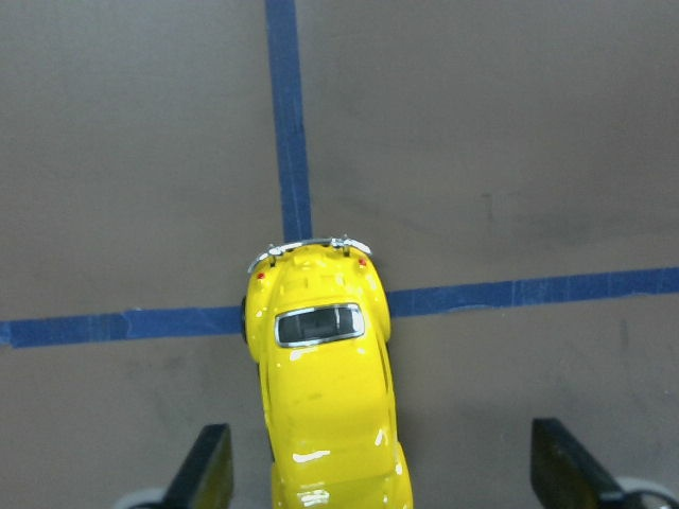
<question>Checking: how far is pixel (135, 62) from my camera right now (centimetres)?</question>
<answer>Approx. 16.4 centimetres</answer>
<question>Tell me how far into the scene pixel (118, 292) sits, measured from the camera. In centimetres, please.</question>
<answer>Approx. 17.3 centimetres</answer>
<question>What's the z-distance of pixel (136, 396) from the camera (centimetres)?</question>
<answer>Approx. 17.8 centimetres</answer>
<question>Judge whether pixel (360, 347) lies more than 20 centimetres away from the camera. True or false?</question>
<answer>False</answer>
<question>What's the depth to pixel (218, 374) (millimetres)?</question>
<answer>Approx. 179 millimetres</answer>
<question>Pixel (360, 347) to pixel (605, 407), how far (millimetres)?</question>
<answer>Approx. 110 millimetres</answer>
